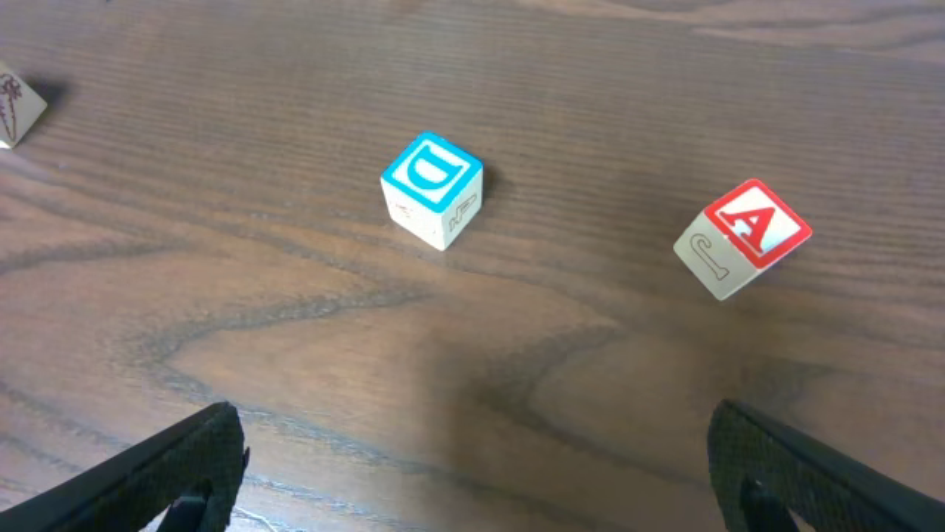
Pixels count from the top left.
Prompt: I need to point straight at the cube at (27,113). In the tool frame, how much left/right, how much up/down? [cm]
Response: 21.3 centimetres left and 4.2 centimetres up

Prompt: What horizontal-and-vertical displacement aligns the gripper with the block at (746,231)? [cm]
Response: 10.0 centimetres right and 1.0 centimetres up

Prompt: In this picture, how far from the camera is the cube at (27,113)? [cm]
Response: 22.9 centimetres

